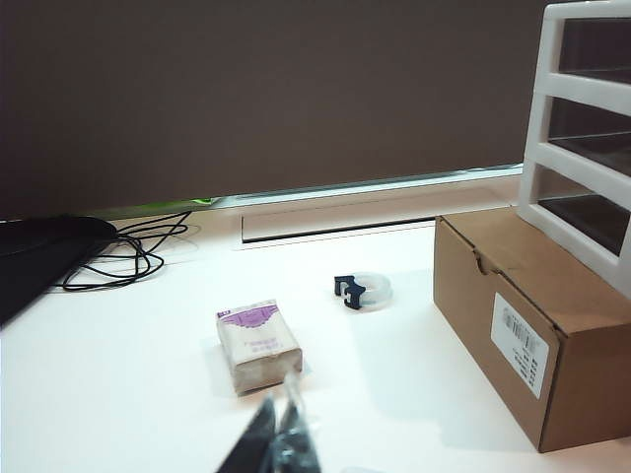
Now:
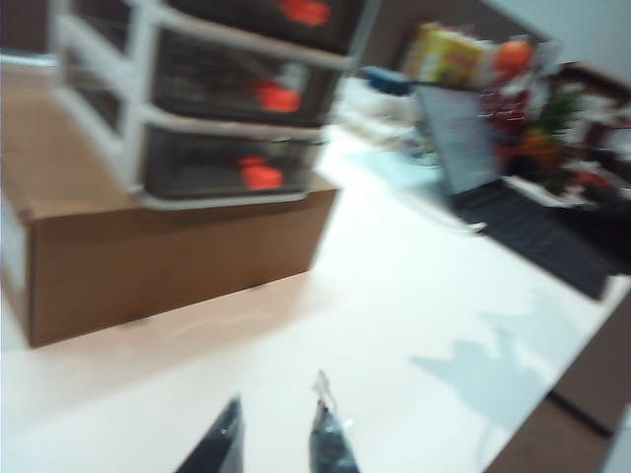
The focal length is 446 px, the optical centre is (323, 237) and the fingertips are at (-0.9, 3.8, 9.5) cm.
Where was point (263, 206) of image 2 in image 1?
out of view
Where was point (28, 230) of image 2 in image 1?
[556, 342]
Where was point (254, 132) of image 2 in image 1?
out of view
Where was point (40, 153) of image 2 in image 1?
[538, 267]
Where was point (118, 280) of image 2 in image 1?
[624, 392]
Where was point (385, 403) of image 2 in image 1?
out of view
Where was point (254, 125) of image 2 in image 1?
out of view
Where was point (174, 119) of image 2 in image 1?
out of view
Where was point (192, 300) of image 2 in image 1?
out of view
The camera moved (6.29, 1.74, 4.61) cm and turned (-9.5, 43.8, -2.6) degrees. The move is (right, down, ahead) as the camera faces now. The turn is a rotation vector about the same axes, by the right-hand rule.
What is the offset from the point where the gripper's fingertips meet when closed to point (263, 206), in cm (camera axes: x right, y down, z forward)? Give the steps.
In image 1: out of view, so can't triangulate
Depth ≈ 33.6 cm
Right of the camera = (x - centre x) · depth / focal length = (263 - 323) · 33.6 / 446 = -4.5 cm
Down from the camera = (y - centre y) · depth / focal length = (206 - 237) · 33.6 / 446 = -2.3 cm
From the fingertips = (right, down, depth) - fingertips = (-4.5, -2.3, 33.6) - (-0.9, 3.8, 9.5) = (-3.6, -6.1, 24.1) cm
Between the fingers? no
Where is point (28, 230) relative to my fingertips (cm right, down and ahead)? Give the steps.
In image 1: (556, 342)
Lens distortion: small
Corrected for the turn = (556, 342) rotated by (9.5, -43.8, 2.6) degrees = (189, 260)
Shift in x = 189 - 28 = 161 px
Pixels from centre = 189 - 323 = -134 px
Depth = (focal length · move right - pixels from centre · move ahead) / shift = (446 · 6.29 - (-134) · 4.61) / 161 = (2805.34 - (-617.74)) / 161 = 3423.08 / 161 = 21.3 cm
Right of the camera = (x - centre x) · depth / focal length = (28 - 323) · 21.3 / 446 = -14.1 cm
Down from the camera = (y - centre y) · depth / focal length = (230 - 237) · 21.3 / 446 = -0.3 cm
From the fingertips = (right, down, depth) - fingertips = (-14.1, -0.3, 21.3) - (-0.9, 3.8, 9.5) = (-13.2, -4.1, 11.8) cm
Between the fingers? no
